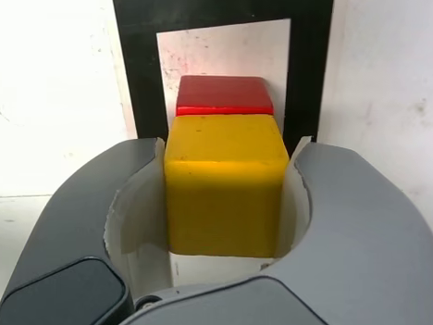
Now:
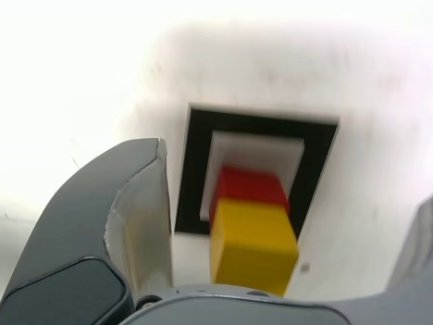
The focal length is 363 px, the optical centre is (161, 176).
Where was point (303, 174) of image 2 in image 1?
[298, 68]
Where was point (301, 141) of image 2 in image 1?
[284, 16]
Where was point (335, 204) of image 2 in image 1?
[357, 105]
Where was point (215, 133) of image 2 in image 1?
[158, 32]
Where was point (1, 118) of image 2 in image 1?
out of view
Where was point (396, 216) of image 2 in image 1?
out of view
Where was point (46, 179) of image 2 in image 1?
out of view
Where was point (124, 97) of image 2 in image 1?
[25, 6]
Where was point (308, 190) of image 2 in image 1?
[312, 91]
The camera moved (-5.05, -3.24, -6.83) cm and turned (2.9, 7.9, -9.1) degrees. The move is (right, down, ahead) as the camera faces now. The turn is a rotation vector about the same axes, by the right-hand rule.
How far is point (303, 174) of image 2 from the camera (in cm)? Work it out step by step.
Same point in image 1: (298, 68)
Lens distortion: small
With the camera's turn undone = (298, 68) rotated by (-2.9, -7.9, 9.1) degrees = (255, 110)
Shift in y = 110 − 174 = -64 px
Pixels from centre = 110 − 176 = -66 px
Depth = (focal length × move down − pixels from centre × move ahead) / shift = (363 × (-3.24) − (-66) × (-6.83)) / (-64) = (-1176.12 − 450.78) / (-64) = -1626.9 / (-64) = 25.4 cm
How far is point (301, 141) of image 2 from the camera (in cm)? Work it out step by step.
Same point in image 1: (284, 16)
Lens distortion: small
With the camera's turn undone = (284, 16) rotated by (-2.9, -7.9, 9.1) degrees = (249, 59)
Shift in y = 59 − 141 = -82 px
Pixels from centre = 59 − 176 = -117 px
Depth = (focal length × move down − pixels from centre × move ahead) / shift = (363 × (-3.24) − (-117) × (-6.83)) / (-82) = (-1176.12 − 799.11) / (-82) = -1975.23 / (-82) = 24.1 cm
